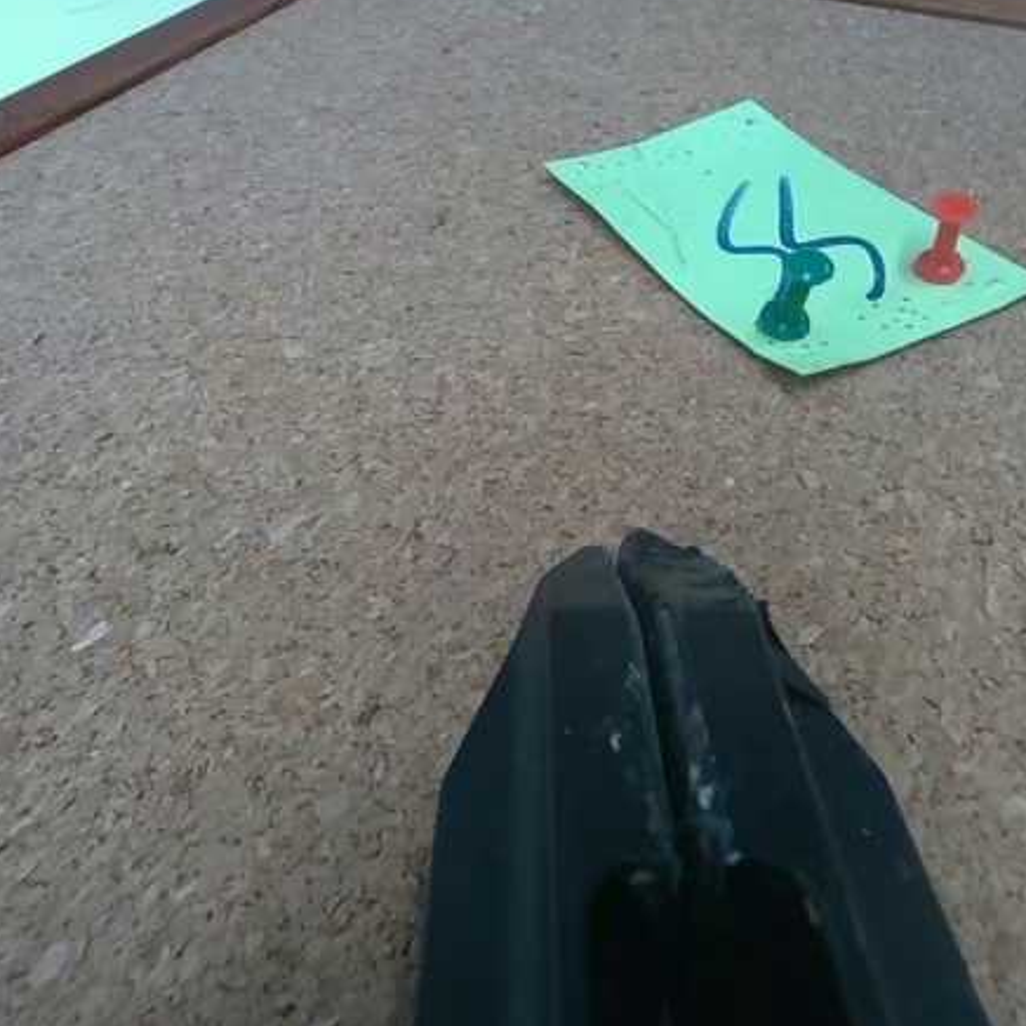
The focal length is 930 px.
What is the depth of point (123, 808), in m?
0.092
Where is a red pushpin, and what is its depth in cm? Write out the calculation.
Location: (942, 234)
Opposite edges: (935, 284), (955, 194)
Apparent size = √((955 - 935)² + (284 - 194)²) = 92 px
Physical size ≈ 1.4 cm
Depth = focal length × physical size / apparent size = 930 × 1.4 / 92 = 14.2 cm
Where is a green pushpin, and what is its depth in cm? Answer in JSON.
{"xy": [796, 300], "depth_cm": 14.4}
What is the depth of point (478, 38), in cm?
22.2
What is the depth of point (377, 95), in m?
0.202
